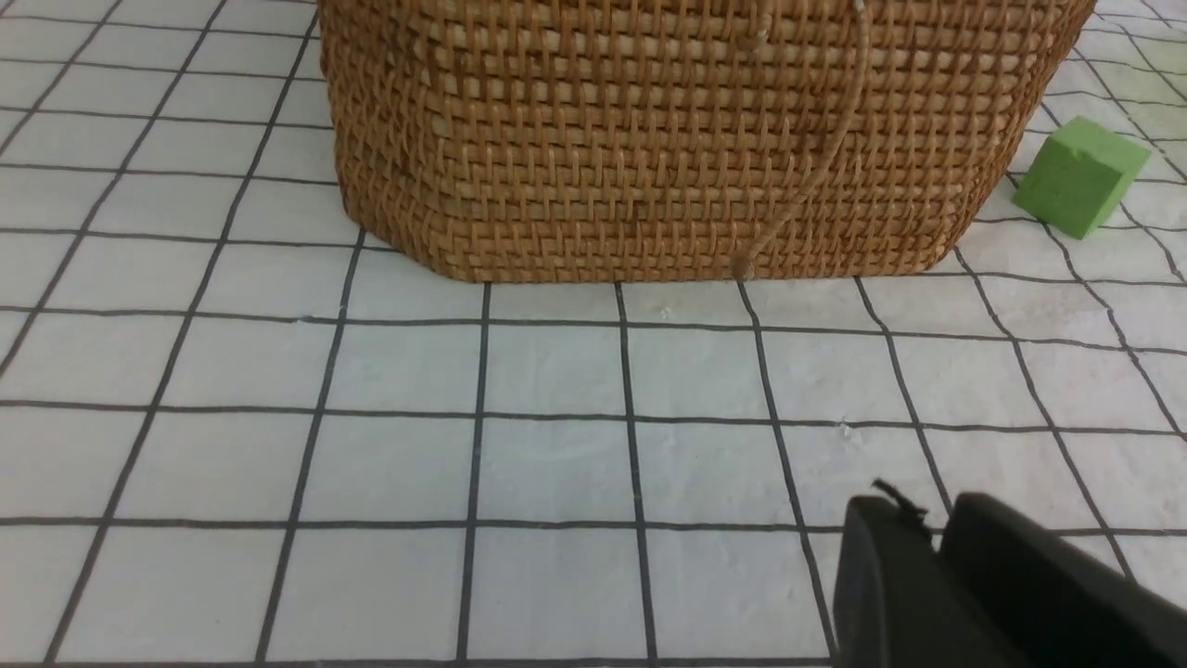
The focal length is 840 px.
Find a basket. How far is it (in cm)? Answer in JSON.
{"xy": [685, 140], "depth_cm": 26.5}
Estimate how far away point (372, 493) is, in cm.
23.3
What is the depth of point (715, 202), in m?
0.284
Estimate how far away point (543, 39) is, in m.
0.236
